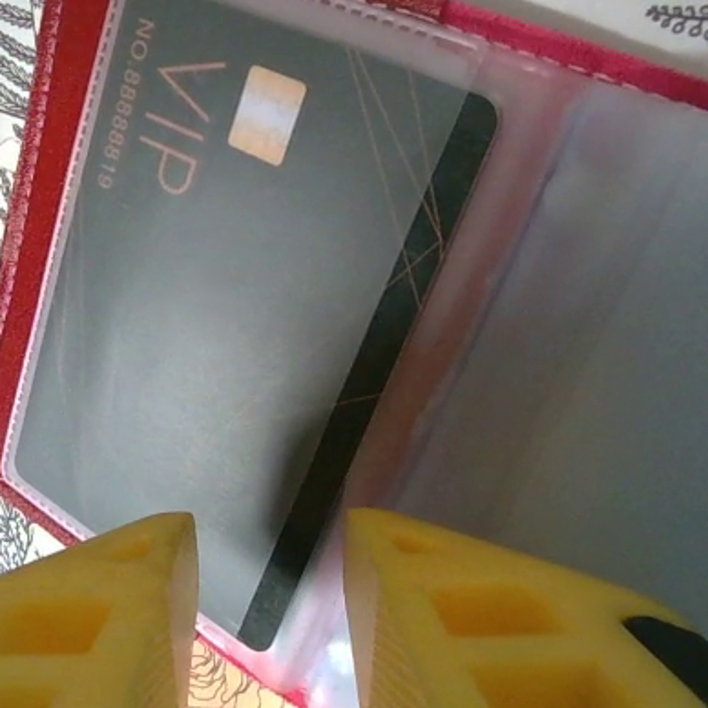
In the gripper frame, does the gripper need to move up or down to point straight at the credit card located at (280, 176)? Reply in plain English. In the gripper's frame, pointing straight at the credit card located at (280, 176) requires the gripper to move up.
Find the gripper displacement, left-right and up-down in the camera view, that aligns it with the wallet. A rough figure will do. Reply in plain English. Roughly 0.01 m to the right and 0.04 m up.
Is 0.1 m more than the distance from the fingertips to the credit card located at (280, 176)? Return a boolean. true
